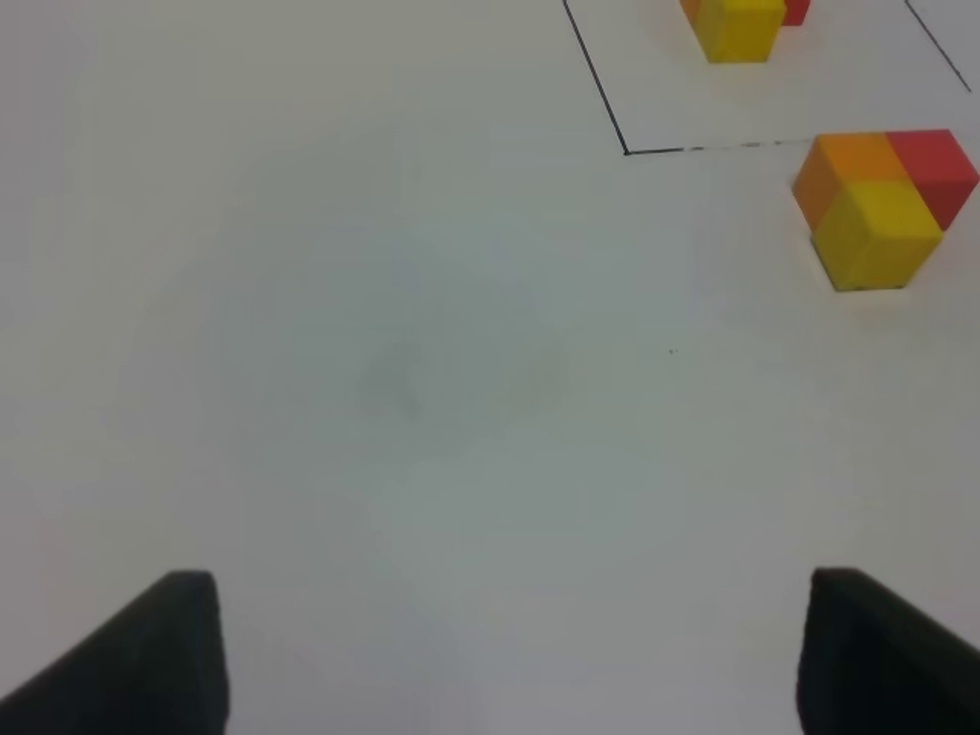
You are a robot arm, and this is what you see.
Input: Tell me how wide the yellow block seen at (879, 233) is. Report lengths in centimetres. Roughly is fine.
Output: Around 6 cm across.
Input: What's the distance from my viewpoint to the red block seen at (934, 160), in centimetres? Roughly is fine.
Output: Depth: 49 cm.
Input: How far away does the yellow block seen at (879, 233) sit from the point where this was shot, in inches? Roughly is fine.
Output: The yellow block seen at (879, 233) sits about 18 in away.
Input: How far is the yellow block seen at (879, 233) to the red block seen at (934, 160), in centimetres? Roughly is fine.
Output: About 7 cm, straight-line.
